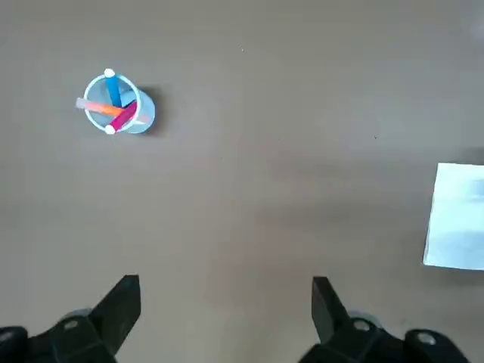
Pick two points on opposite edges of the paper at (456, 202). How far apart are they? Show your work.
True size ≈ 21.3 cm
Opposite edges: (453, 267), (459, 164)
Size in pixels = √((459 - 453)² + (267 - 164)²) = 103 px
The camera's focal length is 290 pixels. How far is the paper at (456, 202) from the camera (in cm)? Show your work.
Distance = focal length × true size / size in pixels = 290 × 21.3 / 103 = 60.0 cm
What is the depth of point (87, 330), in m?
0.093
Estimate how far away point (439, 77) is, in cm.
55.0
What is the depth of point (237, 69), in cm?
55.0
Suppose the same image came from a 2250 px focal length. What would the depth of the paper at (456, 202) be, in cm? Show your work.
Distance = focal length × true size / size in pixels = 2250 × 21.3 / 103 = 465.3 cm
